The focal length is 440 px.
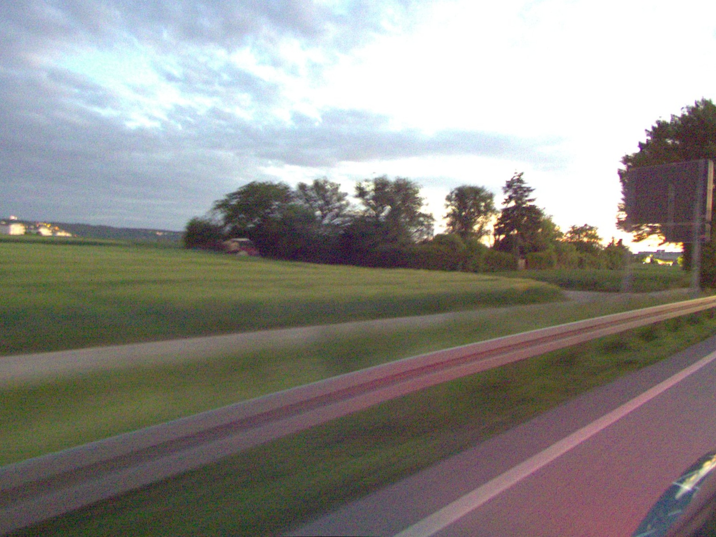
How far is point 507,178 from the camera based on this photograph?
73668 millimetres

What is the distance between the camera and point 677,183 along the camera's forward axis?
16093 mm

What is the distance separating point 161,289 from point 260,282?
540 centimetres

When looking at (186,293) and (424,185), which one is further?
(424,185)

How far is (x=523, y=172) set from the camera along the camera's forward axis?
73001mm

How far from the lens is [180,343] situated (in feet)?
35.2

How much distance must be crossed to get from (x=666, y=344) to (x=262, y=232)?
48231 mm

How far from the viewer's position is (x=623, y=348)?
326 inches

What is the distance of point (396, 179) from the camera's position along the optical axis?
49740mm

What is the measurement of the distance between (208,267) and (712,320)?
24093 millimetres

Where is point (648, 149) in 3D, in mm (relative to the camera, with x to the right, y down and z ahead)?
(19879, -7869, 31745)

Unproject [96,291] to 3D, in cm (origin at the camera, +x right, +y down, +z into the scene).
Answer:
(-887, 74, 1454)

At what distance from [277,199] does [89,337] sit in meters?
42.6

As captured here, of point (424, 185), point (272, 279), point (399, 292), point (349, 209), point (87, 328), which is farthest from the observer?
point (349, 209)

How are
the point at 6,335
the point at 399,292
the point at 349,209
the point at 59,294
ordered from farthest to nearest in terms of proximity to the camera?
the point at 349,209, the point at 399,292, the point at 59,294, the point at 6,335

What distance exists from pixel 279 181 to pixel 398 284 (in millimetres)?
36760

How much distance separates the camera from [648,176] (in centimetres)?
1686

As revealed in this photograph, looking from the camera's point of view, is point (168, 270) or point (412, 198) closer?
point (168, 270)

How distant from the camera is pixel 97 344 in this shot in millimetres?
10037

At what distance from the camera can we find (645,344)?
8.26 m

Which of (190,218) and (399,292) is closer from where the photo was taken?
(399,292)

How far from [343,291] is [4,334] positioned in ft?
36.3

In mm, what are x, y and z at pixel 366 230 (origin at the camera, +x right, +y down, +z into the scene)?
(872, -4168, 50664)
